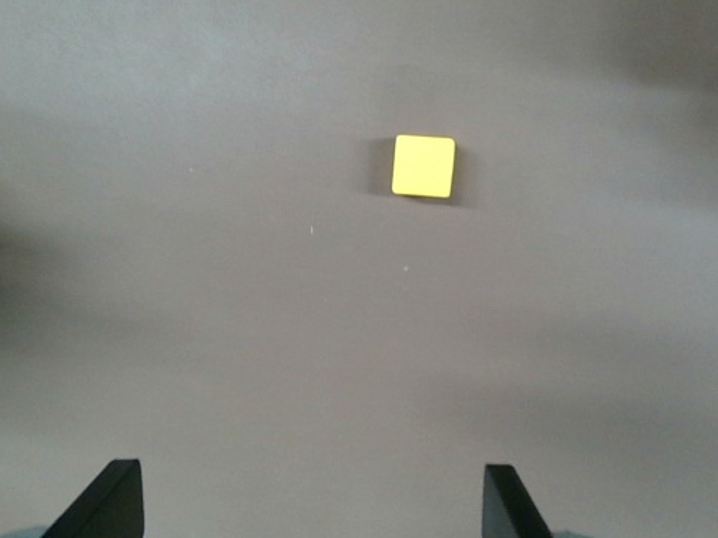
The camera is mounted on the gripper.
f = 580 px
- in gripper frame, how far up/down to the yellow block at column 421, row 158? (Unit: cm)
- Move the gripper 11.2cm up.
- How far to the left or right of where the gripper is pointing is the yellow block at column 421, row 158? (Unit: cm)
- 6.9cm to the right, more or less.
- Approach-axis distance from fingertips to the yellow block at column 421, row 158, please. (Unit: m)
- Approximately 0.343m.
